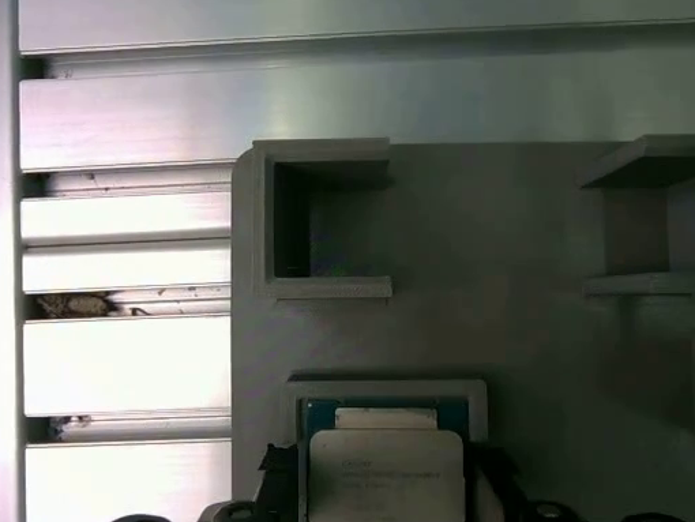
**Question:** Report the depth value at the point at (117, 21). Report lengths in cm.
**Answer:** 17.9 centimeters.

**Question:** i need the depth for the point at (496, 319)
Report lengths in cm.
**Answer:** 16.4 centimeters.

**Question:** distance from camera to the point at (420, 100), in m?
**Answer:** 0.174 meters.

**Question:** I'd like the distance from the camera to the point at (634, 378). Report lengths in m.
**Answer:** 0.162 meters.

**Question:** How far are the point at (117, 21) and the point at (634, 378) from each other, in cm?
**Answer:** 20.1 centimeters.

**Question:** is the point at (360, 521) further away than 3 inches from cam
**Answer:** Yes.

